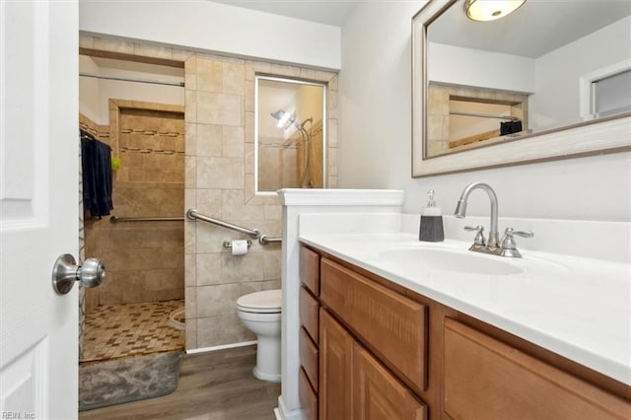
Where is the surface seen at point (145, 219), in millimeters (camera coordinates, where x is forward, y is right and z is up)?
(3086, -1769, -97)

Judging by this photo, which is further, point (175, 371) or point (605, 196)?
point (175, 371)

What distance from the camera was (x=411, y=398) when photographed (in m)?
0.55

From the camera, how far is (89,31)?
1.84m

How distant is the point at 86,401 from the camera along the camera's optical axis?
1.50 m

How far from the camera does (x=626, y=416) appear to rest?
270 mm

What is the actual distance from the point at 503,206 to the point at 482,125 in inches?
12.3

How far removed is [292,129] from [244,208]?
76cm

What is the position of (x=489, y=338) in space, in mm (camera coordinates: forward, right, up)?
(411, 241, -178)

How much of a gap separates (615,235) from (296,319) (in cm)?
112

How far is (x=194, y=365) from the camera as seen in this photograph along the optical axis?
1891 mm

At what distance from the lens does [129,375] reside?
173 centimetres

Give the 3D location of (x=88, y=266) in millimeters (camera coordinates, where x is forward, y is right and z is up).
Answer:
(489, -374, -93)

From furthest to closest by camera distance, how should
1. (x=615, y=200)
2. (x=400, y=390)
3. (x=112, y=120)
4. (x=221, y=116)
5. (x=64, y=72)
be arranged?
1. (x=112, y=120)
2. (x=221, y=116)
3. (x=615, y=200)
4. (x=400, y=390)
5. (x=64, y=72)

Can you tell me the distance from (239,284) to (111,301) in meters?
1.74

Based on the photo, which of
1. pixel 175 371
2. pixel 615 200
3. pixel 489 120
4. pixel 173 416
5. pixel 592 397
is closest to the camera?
pixel 592 397

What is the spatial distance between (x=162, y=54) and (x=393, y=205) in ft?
6.06

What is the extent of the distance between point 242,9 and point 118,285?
2.80m

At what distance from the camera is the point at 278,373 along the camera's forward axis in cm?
174

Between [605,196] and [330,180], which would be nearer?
[605,196]

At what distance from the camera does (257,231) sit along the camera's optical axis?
220 cm

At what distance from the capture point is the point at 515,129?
0.97 m

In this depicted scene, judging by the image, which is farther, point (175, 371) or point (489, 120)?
point (175, 371)
